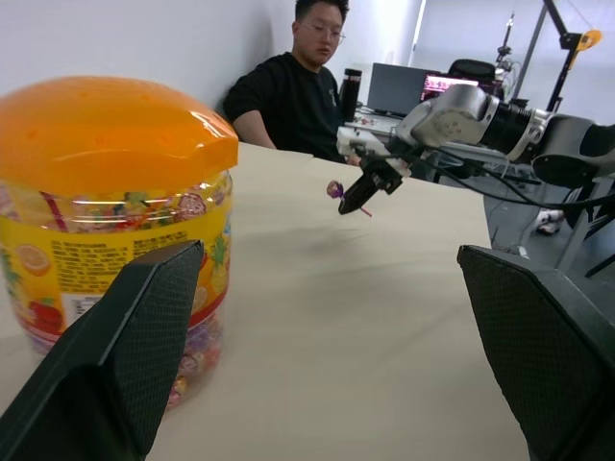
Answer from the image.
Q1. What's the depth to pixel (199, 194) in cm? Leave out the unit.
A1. 20.8

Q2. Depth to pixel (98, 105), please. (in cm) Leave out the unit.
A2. 17.7

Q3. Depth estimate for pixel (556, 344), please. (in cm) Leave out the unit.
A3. 6.4

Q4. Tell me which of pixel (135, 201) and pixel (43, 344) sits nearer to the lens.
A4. pixel (135, 201)

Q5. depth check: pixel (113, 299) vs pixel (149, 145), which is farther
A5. pixel (149, 145)

